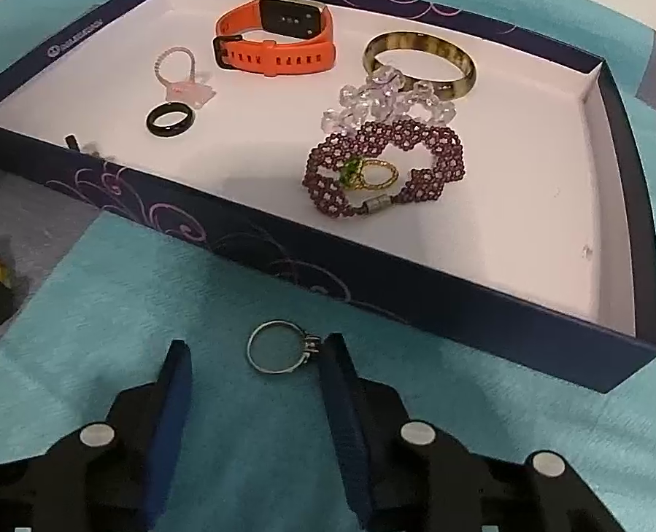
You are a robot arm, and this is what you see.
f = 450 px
Operator: depth from camera for the spot at pixel (318, 351)
Robot: ~12.8 centimetres
Operator: Checking: how far is the spot at pixel (104, 372) from the spot at pixel (123, 192)?
Robot: ~6.1 centimetres
Operator: Find out if the spot at pixel (104, 372) is farther than 29 centimetres from the camera
Robot: no
Operator: How far does the spot at pixel (42, 267) lie from the point of view of this shot?
Robot: ~14.1 centimetres
Operator: Which is farther out, the spot at pixel (117, 250) or the spot at pixel (232, 429)?
Robot: the spot at pixel (117, 250)
Operator: Determine the distance from the spot at pixel (232, 429) to the spot at pixel (117, 250).
Robot: ~7.8 centimetres
Operator: Compared with the spot at pixel (123, 192), is the spot at pixel (412, 222) closer to the camera?
Robot: no
